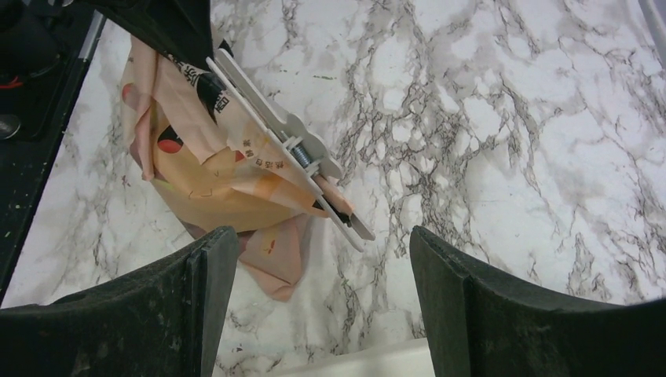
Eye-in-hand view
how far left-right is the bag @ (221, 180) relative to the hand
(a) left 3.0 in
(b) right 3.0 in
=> (a) left 3.0 in
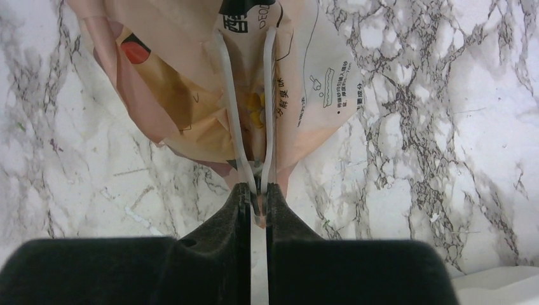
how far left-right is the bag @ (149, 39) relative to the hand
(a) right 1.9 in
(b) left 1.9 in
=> (b) left 1.9 in
